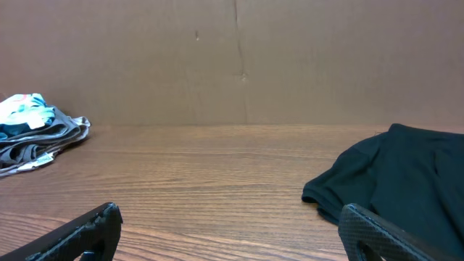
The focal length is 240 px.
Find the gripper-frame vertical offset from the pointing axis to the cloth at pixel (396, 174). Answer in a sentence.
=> The up/down move of the end effector in its own frame that lines it up with the cloth at pixel (396, 174) is 15.4 centimetres down.
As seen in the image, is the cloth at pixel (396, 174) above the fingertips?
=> Yes.
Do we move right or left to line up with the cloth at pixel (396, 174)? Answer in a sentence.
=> Horizontally, the cloth at pixel (396, 174) is offset from the gripper to the right.
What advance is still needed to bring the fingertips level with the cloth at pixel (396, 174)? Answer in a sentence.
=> Only counting the approach direction, the cloth at pixel (396, 174) is forward of the fingertip plane by 24.7 centimetres.
